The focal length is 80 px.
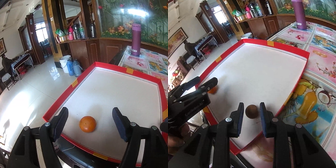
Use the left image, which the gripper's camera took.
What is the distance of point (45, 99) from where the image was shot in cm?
134.1

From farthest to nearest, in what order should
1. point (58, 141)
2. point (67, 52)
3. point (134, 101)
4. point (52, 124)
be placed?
point (67, 52)
point (134, 101)
point (58, 141)
point (52, 124)

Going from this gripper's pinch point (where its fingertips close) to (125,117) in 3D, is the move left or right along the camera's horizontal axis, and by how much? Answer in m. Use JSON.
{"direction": "right", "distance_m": 0.039}

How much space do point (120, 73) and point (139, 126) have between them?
22.9 centimetres

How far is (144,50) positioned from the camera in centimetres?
45.2

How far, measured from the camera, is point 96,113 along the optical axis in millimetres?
164

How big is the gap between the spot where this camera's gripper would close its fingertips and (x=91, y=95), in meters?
0.078

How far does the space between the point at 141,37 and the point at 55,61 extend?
2209 millimetres

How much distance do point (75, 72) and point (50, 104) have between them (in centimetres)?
79.6

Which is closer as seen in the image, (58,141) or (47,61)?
(58,141)

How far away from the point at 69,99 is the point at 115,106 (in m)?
0.117

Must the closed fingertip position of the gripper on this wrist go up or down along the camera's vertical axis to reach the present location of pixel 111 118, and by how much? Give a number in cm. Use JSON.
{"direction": "down", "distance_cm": 3.1}

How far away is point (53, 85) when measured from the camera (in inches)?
63.87

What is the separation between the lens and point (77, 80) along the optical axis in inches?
8.92

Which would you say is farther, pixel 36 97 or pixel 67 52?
pixel 67 52

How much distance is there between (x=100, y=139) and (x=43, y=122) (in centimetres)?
115.6

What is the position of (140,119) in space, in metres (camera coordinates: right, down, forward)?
(0.123, 0.078, 0.129)

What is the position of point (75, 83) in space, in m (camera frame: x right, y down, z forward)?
(-0.024, -0.001, 0.219)

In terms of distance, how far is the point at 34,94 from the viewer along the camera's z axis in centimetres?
150.8

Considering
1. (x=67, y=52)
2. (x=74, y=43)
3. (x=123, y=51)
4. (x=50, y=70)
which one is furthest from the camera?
(x=50, y=70)

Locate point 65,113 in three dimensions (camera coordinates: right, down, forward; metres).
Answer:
(-0.026, 0.040, 0.101)

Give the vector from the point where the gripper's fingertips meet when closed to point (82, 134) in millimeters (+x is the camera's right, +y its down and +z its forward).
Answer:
(-15, 58, 4)

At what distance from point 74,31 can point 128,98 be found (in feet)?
5.814

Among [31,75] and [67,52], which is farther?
[31,75]

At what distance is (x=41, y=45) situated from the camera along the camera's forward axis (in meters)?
3.314

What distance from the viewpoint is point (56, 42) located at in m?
1.647

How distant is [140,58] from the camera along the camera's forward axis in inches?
14.98
